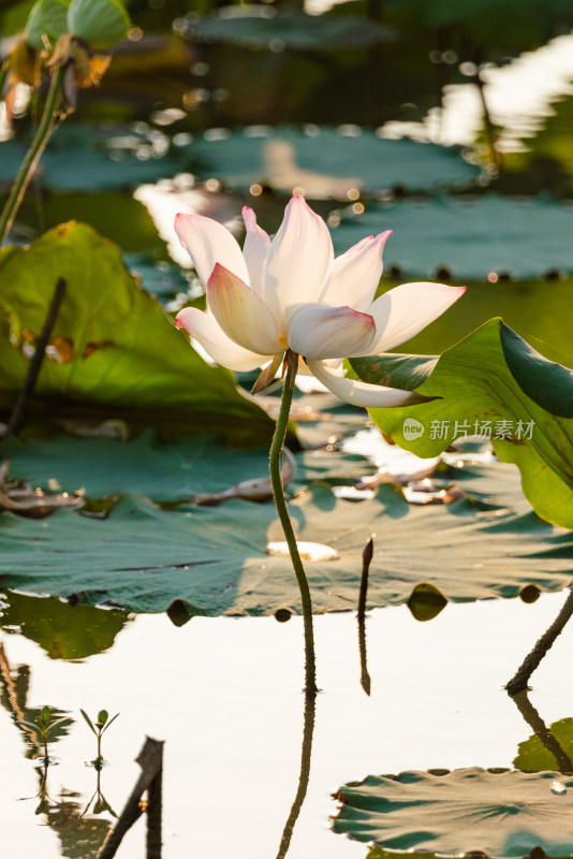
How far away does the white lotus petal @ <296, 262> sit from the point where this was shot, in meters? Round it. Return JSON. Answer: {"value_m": 1.5}
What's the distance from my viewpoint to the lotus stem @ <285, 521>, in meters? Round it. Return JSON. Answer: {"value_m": 1.5}
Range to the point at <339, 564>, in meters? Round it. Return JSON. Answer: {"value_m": 1.8}
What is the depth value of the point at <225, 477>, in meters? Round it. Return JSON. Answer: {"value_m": 2.1}
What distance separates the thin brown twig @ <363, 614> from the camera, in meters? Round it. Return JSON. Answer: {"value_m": 1.7}
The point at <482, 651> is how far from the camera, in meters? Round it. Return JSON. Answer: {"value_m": 1.6}
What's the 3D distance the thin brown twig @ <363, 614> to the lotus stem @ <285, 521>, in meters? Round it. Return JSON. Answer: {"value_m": 0.2}
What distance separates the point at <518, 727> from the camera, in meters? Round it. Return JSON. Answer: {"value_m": 1.5}
